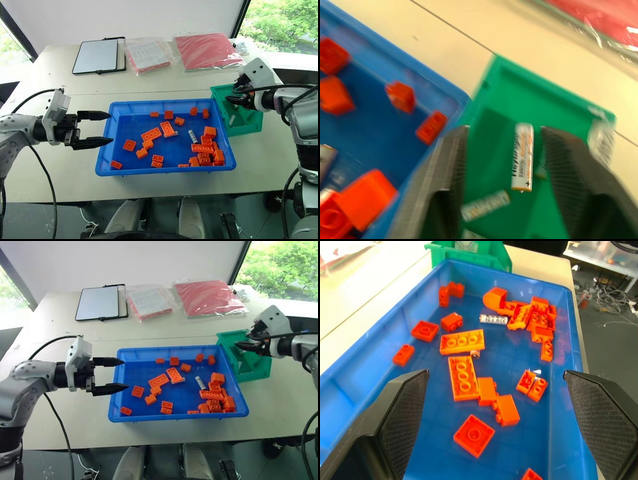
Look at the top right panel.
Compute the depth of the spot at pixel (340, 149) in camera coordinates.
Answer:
The spot at pixel (340, 149) sits about 18 centimetres away.
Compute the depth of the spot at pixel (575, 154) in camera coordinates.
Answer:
The spot at pixel (575, 154) sits about 7 centimetres away.
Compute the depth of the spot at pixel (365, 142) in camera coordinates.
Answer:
The spot at pixel (365, 142) sits about 19 centimetres away.
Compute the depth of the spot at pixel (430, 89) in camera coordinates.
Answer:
The spot at pixel (430, 89) sits about 21 centimetres away.
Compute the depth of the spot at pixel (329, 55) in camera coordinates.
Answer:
The spot at pixel (329, 55) sits about 21 centimetres away.
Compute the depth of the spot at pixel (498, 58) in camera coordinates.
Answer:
The spot at pixel (498, 58) sits about 17 centimetres away.
